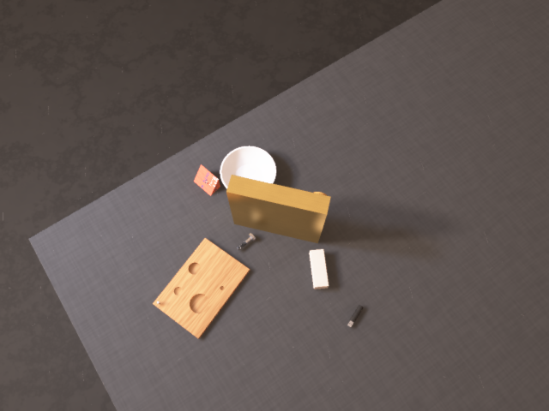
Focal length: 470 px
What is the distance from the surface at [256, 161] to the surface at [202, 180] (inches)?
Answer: About 5 inches.
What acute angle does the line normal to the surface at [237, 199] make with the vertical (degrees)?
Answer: About 90 degrees.
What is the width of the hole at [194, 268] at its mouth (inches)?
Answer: About 1 inch.
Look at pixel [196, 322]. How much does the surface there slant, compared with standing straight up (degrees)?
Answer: About 90 degrees.
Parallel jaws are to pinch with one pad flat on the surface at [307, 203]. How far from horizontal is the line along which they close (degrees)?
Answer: About 90 degrees.
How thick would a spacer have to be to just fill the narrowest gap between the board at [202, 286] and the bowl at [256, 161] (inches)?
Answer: About 5 inches.
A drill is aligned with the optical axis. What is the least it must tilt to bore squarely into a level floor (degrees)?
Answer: About 21 degrees.
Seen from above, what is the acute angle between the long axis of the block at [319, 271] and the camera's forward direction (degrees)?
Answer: About 6 degrees.
